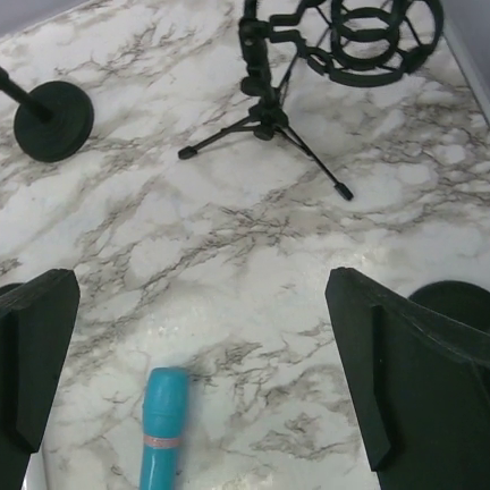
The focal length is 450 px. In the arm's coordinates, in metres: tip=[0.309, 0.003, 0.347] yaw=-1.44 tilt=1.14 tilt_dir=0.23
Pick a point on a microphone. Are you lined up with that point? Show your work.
Microphone: at (167, 388)
Where the gripper would land if lowered straight down: (287, 318)
Error right in the picture: about -0.117 m
Error up in the picture: about -0.066 m
Picture right, in the arm's axes = (cos(yaw), sin(yaw)) = (cos(-1.44), sin(-1.44)) = (0.130, -0.991)
Picture up, in the arm's axes = (-sin(yaw), cos(yaw)) = (0.991, 0.130)
Move = error right * picture right + error up * picture up = -0.117 * (0.130, -0.991) + (-0.066) * (0.991, 0.130) = (-0.081, 0.107) m
Target = tip + move = (0.309, 0.003) + (-0.081, 0.107) = (0.228, 0.110) m
Distance to move = sqrt((-0.081)^2 + 0.107^2) = 0.134 m
Lined up (within 0.02 m)? 0.134 >= 0.02, so no
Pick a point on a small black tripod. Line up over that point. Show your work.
Small black tripod: at (265, 120)
Where the gripper would land if lowered straight down: (287, 318)
Error right in the picture: about -0.006 m
Error up in the picture: about 0.192 m
Picture right, in the arm's axes = (cos(yaw), sin(yaw)) = (cos(-1.44), sin(-1.44)) = (0.130, -0.991)
Picture up, in the arm's axes = (-sin(yaw), cos(yaw)) = (0.991, 0.130)
Move = error right * picture right + error up * picture up = -0.006 * (0.130, -0.991) + 0.192 * (0.991, 0.130) = (0.189, 0.031) m
Target = tip + move = (0.309, 0.003) + (0.189, 0.031) = (0.498, 0.034) m
Distance to move = sqrt(0.189^2 + 0.031^2) = 0.192 m
Lined up before moving (within 0.02 m)? 0.192 >= 0.02, so no
